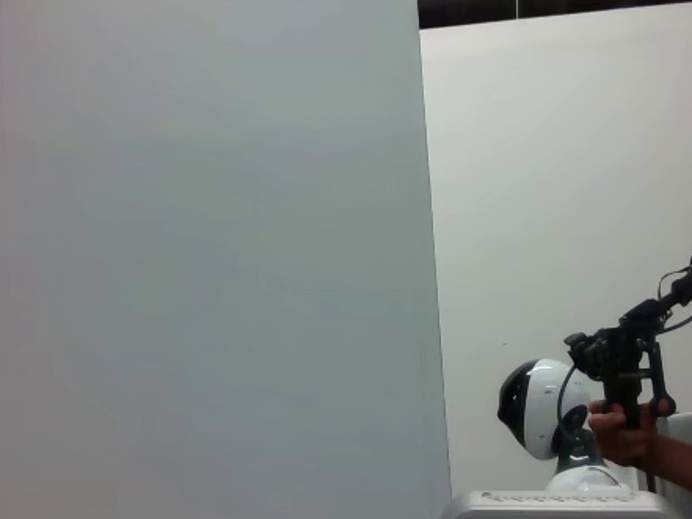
Operator: Depth estimate for the spot at pixel [542, 276], please. I need it in millimetres.
Robot: 2912
Operator: What's the 3D distance the spot at pixel [223, 272] to the spot at pixel [495, 380]? I need it in millimetres.
Robot: 2136
Operator: what is distance between the spot at pixel [244, 510] and the spot at pixel [517, 276]
I need it in millimetres.
Robot: 2268
Operator: Depth-wise, the spot at pixel [244, 510] or the spot at pixel [517, 276]: which comes first?
Robot: spot at pixel [244, 510]
Operator: the camera and the spot at pixel [287, 362] more than 400 millimeters apart?
Robot: Yes
